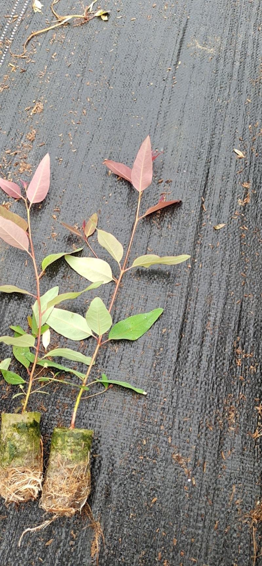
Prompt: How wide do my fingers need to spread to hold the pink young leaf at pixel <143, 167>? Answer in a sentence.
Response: In reality, the pink young leaf at pixel <143, 167> is 22 mm wide.

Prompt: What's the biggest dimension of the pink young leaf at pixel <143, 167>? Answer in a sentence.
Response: A ruler laid along the pink young leaf at pixel <143, 167> would read about 65 mm.

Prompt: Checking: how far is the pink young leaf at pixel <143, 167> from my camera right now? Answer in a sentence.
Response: The depth at the pink young leaf at pixel <143, 167> is 685 mm.

